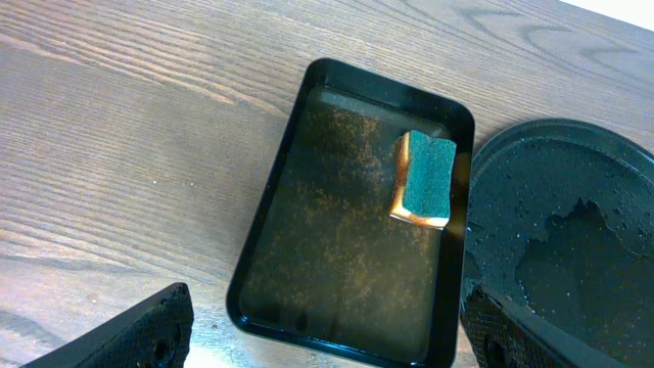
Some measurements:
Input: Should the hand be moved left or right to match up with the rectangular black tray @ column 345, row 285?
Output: Right for the rectangular black tray @ column 345, row 285.
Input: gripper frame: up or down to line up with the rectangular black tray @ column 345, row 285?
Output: It's down in the gripper's frame.
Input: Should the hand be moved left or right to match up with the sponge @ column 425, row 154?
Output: Right for the sponge @ column 425, row 154.
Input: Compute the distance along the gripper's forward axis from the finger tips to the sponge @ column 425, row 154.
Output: About 0.244 m along the axis.
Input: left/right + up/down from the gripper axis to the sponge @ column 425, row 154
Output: Move 0.097 m right and 0.048 m down.
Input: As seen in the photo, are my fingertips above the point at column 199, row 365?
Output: Yes.
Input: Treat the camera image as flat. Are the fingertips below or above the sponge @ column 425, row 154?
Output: The fingertips appear below the sponge @ column 425, row 154 in the camera image.
